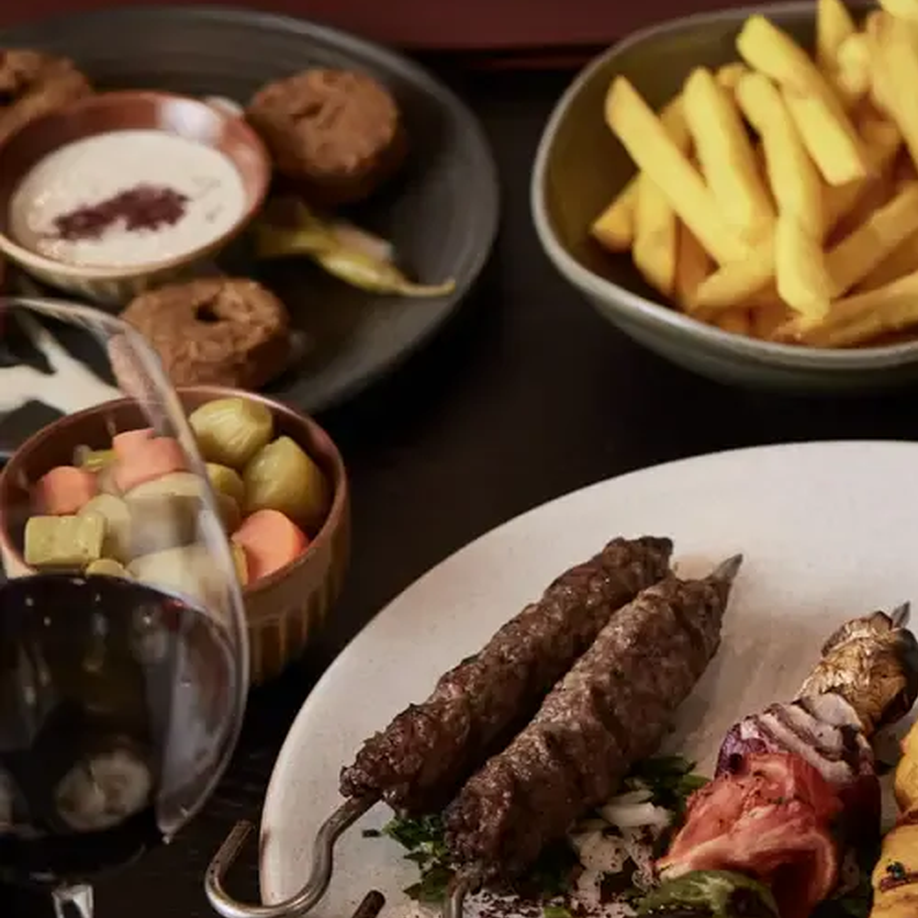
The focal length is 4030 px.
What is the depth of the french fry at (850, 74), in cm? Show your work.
Endpoints: (852, 33), (852, 106)
True size ≈ 2.2 cm
Size in pixels = 106 - 33 = 73 px
Distance = focal length * true size / size in pixels = 4030 * 2.2 / 73 = 121.5 cm
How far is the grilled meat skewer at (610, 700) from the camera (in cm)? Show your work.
Endpoints: (742, 557), (464, 874)
True size ≈ 11.1 cm
Size in pixels = sqrt((742 - 464)^2 + (874 - 557)^2) = 422 px
Distance = focal length * true size / size in pixels = 4030 * 11.1 / 422 = 106.0 cm
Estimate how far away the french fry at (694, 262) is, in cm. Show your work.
Endpoints: (690, 230), (685, 312)
True size ≈ 2.5 cm
Size in pixels = sqrt((690 - 685)^2 + (312 - 230)^2) = 82 px
Distance = focal length * true size / size in pixels = 4030 * 2.5 / 82 = 122.9 cm
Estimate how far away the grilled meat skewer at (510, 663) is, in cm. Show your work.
Endpoints: (368, 805), (646, 537)
True size ≈ 10.3 cm
Size in pixels = sqrt((646 - 368)^2 + (805 - 537)^2) = 386 px
Distance = focal length * true size / size in pixels = 4030 * 10.3 / 386 = 107.5 cm
